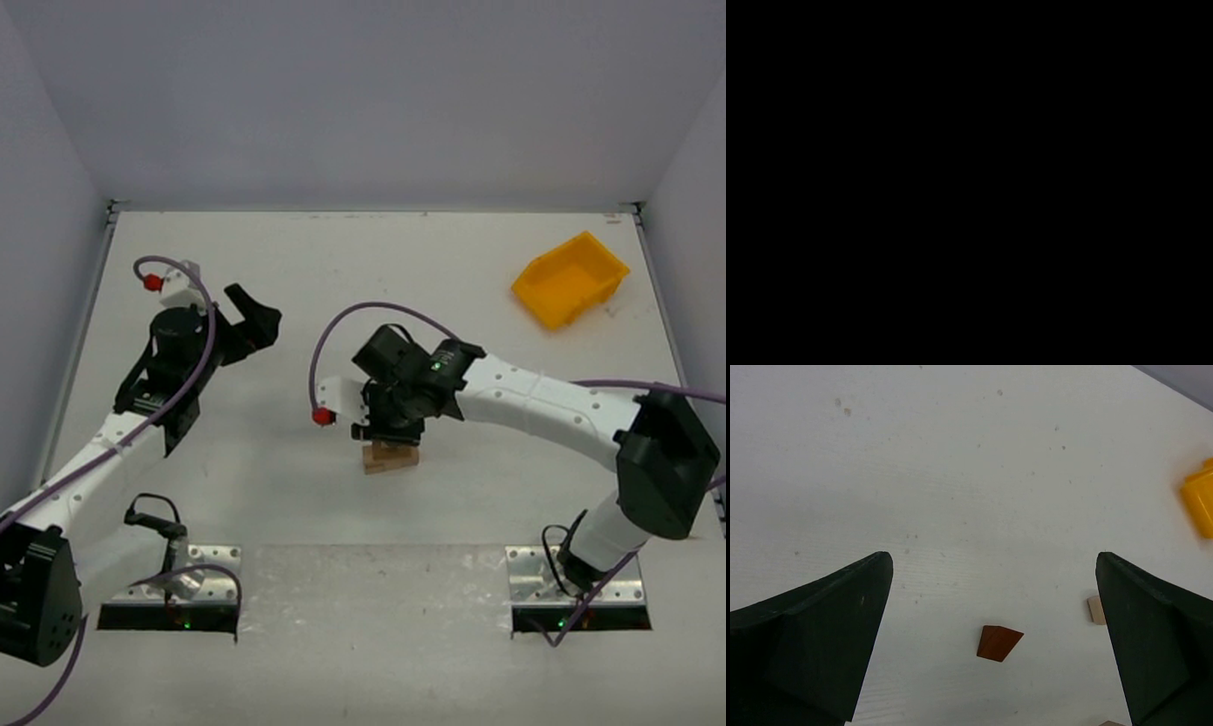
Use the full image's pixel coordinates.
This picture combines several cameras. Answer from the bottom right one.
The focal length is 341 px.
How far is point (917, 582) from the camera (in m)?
0.306
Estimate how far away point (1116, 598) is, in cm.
12.4
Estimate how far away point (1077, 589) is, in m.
0.415
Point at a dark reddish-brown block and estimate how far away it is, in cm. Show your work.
Position in the image: (1000, 642)
Opposite edges: (980, 638), (1013, 647)
Size in pixels = sqrt((1013 - 980)**2 + (647 - 638)**2) = 34 px
Real size ~ 3.3 cm
Distance = focal length * real size / size in pixels = 341 * 3.3 / 34 = 33.1 cm
